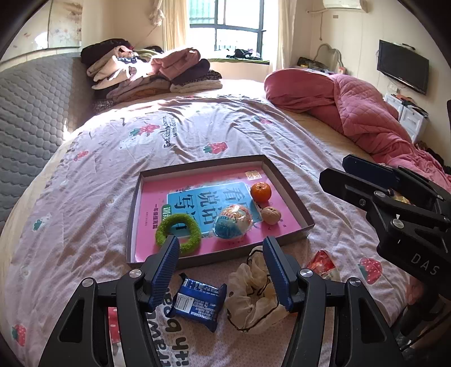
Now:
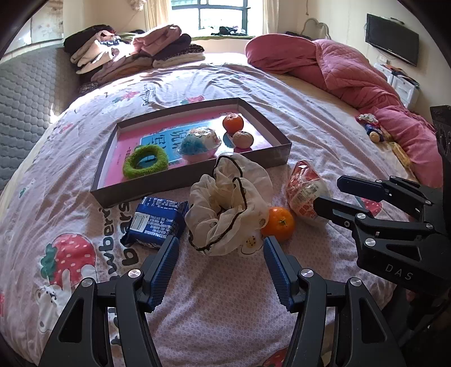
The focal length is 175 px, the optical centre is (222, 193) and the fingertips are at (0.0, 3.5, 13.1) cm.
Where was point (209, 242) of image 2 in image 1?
[248, 326]
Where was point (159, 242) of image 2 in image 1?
[204, 321]
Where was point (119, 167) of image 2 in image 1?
[148, 229]
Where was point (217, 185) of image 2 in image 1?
[253, 276]
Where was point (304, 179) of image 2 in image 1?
[323, 270]
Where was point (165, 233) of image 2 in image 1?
[210, 316]
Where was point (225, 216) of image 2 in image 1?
[259, 304]
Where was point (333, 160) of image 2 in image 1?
[347, 231]
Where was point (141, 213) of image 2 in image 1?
[185, 296]
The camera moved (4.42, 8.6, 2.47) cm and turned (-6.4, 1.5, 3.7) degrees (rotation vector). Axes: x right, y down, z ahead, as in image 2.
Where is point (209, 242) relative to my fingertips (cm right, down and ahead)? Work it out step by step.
In image 1: (248, 326)
Lens distortion: too large to triangulate
Depth ≈ 14.3 cm
Right of the camera = (x - centre x) * depth / focal length = (209 - 222) * 14.3 / 175 = -1.1 cm
Down from the camera = (y - centre y) * depth / focal length = (242 - 193) * 14.3 / 175 = 4.0 cm
Offset = (right, down, depth) - fingertips = (-1.1, 4.0, 14.3) - (0.0, 3.5, 13.1) = (-1.1, 0.5, 1.2) cm
Would the fingertips close on that exact spot? maybe
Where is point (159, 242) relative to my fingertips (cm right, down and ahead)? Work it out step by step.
In image 1: (204, 321)
Lens distortion: too large to triangulate
Depth ≈ 15.5 cm
Right of the camera ≈ -6.1 cm
Down from the camera ≈ 4.7 cm
Offset = (right, down, depth) - fingertips = (-6.1, 4.7, 15.5) - (0.0, 3.5, 13.1) = (-6.1, 1.2, 2.4) cm
Would the fingertips close on that exact spot? no
